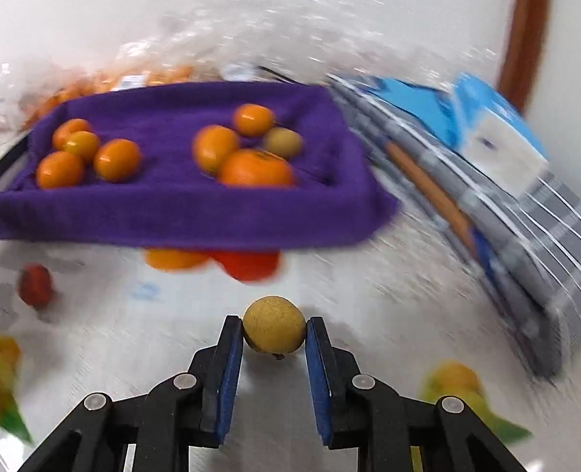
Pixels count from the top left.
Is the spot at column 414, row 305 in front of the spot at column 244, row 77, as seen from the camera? Yes
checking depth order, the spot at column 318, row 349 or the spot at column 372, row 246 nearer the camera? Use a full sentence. Looking at the spot at column 318, row 349 and the spot at column 372, row 246, what sits nearer the lens is the spot at column 318, row 349.
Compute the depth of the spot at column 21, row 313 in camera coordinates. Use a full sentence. The spot at column 21, row 313 appears at a camera distance of 11.9 cm.
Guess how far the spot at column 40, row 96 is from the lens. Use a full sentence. The spot at column 40, row 96 has a depth from the camera of 28.1 cm.
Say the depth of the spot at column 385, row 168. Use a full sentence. Measured from the camera, the spot at column 385, row 168 is 24.0 cm away.
